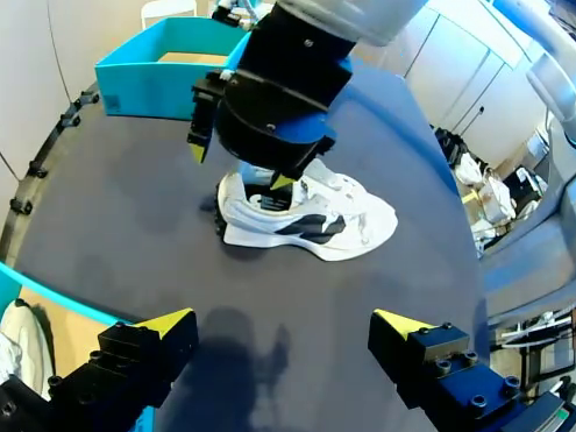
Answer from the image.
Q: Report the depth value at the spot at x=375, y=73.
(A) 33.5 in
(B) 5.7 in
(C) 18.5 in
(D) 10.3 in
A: A
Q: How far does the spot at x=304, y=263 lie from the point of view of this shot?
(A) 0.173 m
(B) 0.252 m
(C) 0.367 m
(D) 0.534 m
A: C
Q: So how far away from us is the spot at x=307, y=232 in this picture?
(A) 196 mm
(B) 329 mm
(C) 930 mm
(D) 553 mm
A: B
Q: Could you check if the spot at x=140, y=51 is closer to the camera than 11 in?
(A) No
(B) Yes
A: A
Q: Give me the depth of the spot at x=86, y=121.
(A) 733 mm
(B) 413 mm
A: B
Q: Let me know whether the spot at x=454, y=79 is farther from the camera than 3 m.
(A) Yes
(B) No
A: B
